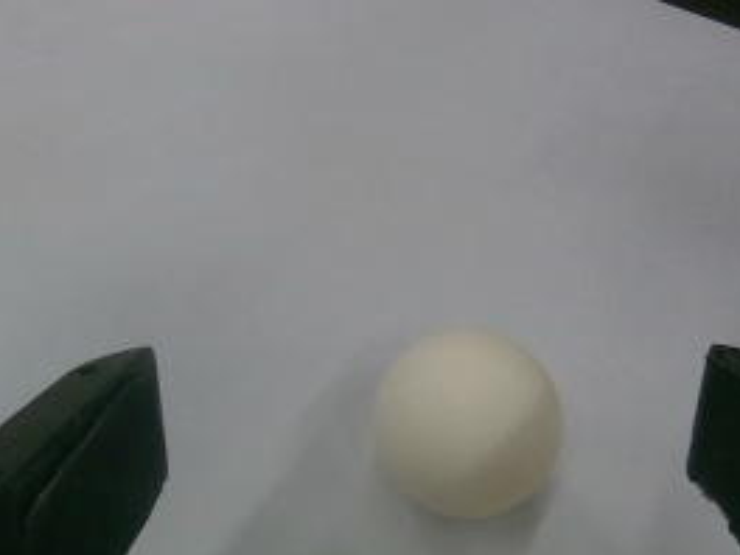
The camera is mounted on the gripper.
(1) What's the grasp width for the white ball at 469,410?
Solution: around 1.5 in
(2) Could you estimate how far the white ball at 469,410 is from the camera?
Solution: around 4.5 in
